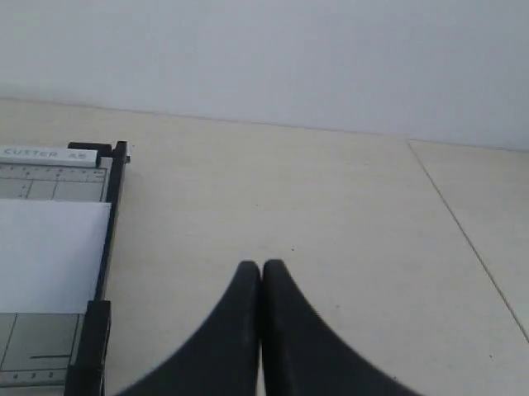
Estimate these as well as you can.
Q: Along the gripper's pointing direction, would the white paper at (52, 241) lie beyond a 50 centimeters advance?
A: no
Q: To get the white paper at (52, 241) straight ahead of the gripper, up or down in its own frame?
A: down
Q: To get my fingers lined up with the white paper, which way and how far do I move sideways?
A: 16.5 centimeters to the left
